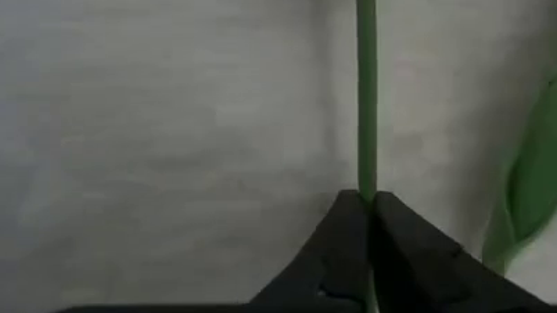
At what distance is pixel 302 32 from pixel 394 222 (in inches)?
1.97

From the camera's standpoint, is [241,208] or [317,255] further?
[241,208]

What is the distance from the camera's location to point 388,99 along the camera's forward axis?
0.369 ft

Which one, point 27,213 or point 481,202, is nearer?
point 27,213

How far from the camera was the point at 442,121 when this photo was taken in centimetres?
11.7

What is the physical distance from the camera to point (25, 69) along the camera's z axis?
0.092 metres

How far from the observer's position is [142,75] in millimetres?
97

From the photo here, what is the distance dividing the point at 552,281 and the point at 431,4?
9.2 cm

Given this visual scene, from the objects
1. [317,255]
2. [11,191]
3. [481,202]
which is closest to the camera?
[317,255]

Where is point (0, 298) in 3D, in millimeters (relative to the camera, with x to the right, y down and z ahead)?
(-53, 27, 94)

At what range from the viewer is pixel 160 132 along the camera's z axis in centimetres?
9.9

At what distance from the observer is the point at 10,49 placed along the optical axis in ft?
0.298

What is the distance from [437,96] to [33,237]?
0.098 meters

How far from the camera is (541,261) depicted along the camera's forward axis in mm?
129

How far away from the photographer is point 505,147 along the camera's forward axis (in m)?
0.123

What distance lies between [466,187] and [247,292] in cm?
6.5

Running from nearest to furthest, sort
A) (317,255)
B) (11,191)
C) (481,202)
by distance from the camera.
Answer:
1. (317,255)
2. (11,191)
3. (481,202)

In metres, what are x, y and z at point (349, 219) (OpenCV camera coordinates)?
(0.014, 0.012, 0.086)

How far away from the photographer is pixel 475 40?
117mm

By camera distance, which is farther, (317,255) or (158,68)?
(158,68)

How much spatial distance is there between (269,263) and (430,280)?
0.051 m

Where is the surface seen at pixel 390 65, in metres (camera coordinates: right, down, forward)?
(0.029, -0.023, 0.112)
